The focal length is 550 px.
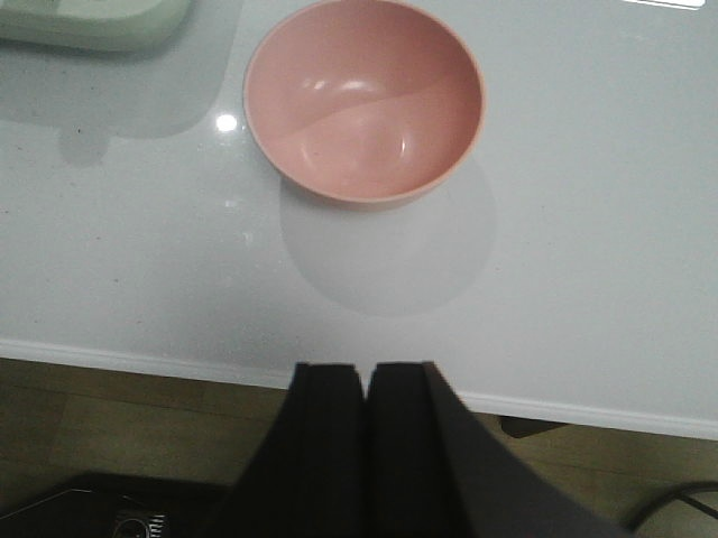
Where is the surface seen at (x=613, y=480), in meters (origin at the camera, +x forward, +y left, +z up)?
(0.983, -0.443, -0.396)

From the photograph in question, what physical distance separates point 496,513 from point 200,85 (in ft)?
1.187

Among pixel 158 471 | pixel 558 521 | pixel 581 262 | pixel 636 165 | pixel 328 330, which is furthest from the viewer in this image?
pixel 158 471

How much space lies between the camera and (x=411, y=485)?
7.8cm

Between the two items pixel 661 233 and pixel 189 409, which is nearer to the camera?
pixel 661 233

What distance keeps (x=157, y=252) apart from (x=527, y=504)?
0.301 meters

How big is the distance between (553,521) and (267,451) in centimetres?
4.0

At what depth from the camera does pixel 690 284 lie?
33.9 cm

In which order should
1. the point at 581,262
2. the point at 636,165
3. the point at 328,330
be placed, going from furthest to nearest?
the point at 636,165 → the point at 581,262 → the point at 328,330

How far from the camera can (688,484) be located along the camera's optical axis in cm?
99.0

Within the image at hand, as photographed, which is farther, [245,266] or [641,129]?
[641,129]

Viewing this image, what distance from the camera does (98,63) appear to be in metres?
0.373

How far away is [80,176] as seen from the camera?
1.132 feet

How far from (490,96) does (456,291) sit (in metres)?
0.143

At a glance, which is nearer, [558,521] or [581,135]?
[558,521]

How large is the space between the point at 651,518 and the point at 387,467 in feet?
3.619

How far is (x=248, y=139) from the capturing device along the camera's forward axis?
0.361 metres

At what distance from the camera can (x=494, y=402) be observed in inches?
12.19

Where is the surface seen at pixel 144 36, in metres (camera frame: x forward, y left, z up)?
(0.339, 0.134, 0.135)

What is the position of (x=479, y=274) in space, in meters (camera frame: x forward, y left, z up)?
(0.335, -0.071, -0.010)

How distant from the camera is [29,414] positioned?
1.013m

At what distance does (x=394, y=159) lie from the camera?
0.344 m

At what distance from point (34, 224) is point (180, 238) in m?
0.087
